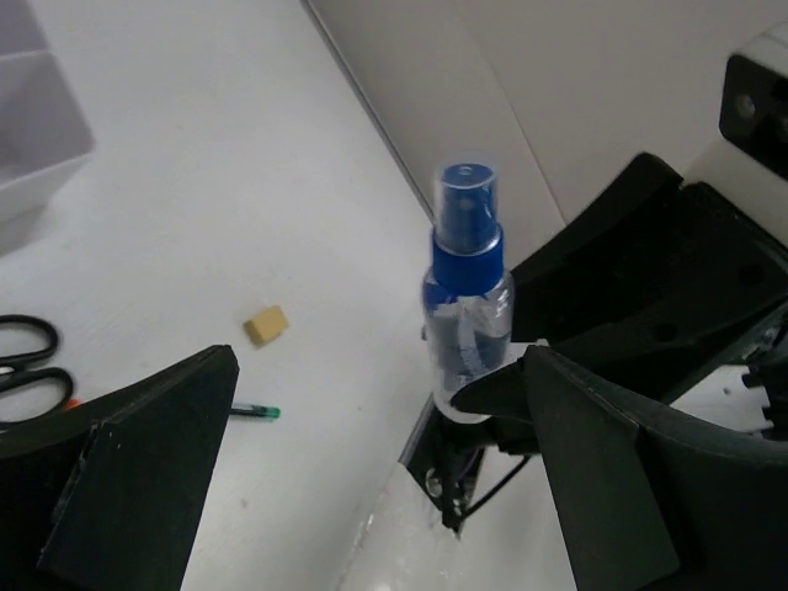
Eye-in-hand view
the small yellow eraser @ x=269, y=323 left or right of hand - Left
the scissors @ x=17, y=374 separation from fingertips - 237 mm
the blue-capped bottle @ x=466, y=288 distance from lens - 141 mm
